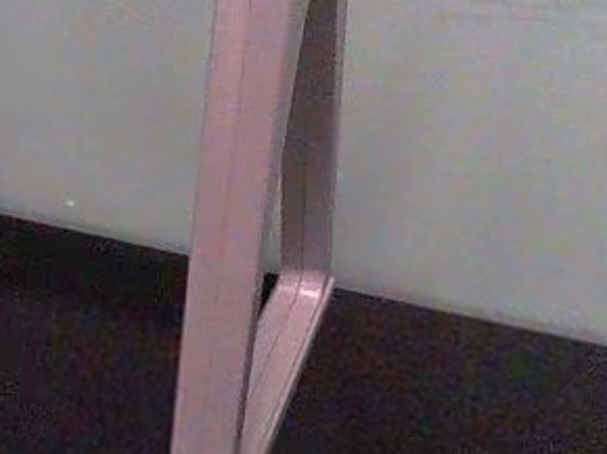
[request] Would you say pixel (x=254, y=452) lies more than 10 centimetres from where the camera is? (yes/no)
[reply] yes
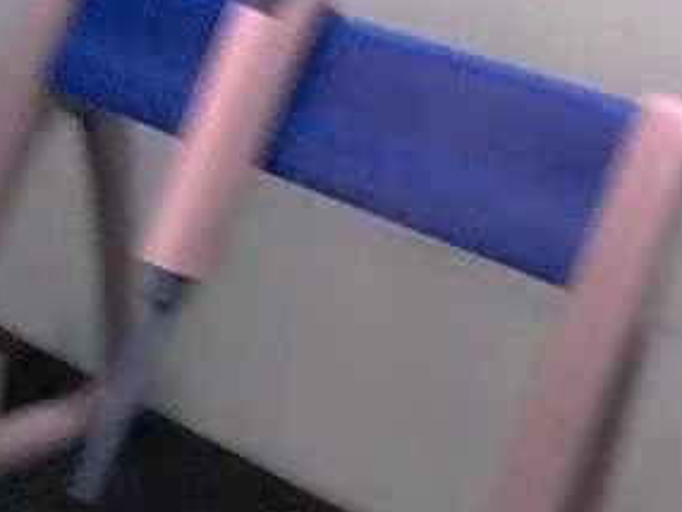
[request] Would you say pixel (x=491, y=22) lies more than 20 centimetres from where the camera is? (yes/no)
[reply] yes
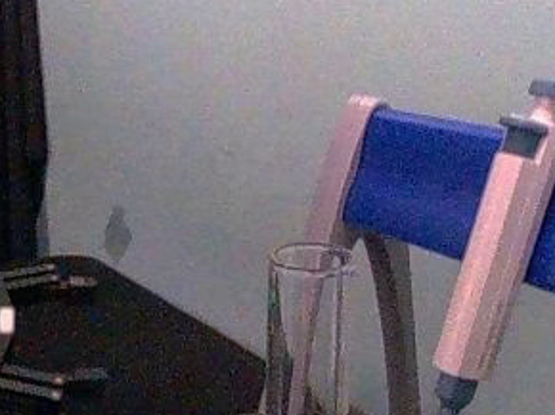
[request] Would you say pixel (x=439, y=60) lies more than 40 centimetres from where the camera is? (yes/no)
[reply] yes
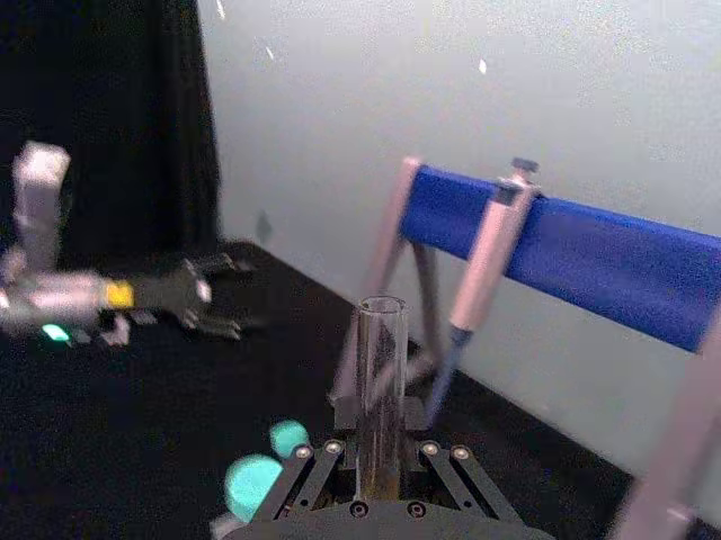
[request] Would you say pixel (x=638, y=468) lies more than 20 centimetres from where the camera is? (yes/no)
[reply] yes
